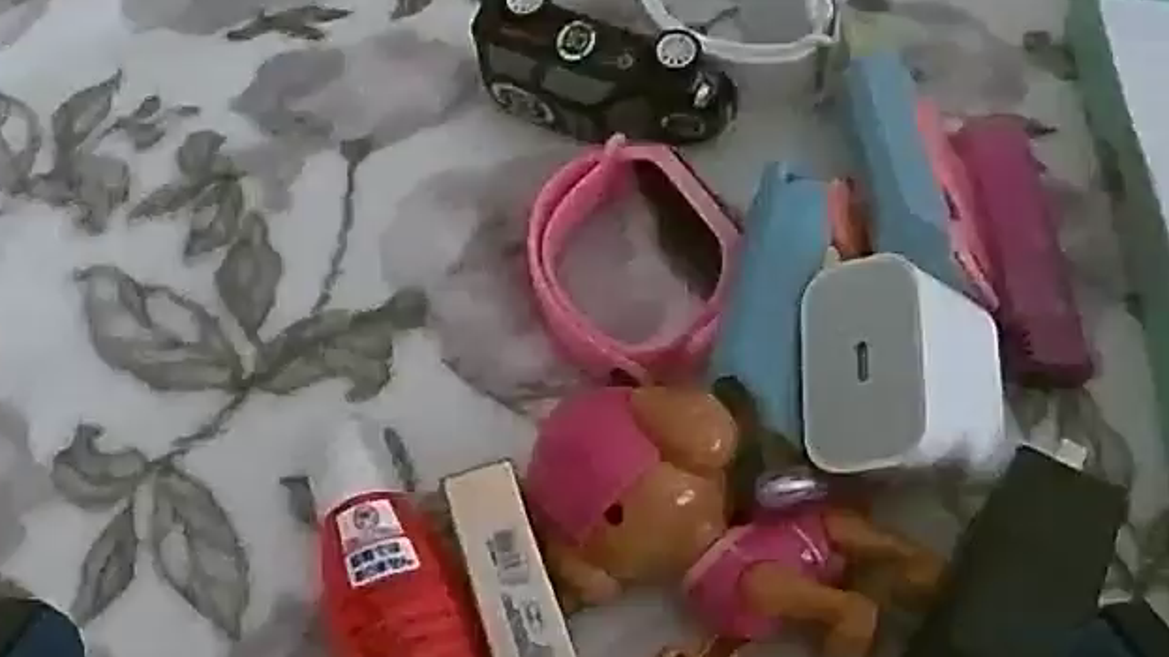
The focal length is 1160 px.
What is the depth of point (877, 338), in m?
0.22
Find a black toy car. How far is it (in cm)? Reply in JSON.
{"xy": [588, 79], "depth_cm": 28.9}
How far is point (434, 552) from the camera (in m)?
0.22
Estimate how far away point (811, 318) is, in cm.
23.0
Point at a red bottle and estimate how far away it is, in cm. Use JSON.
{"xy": [400, 620], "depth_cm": 21.1}
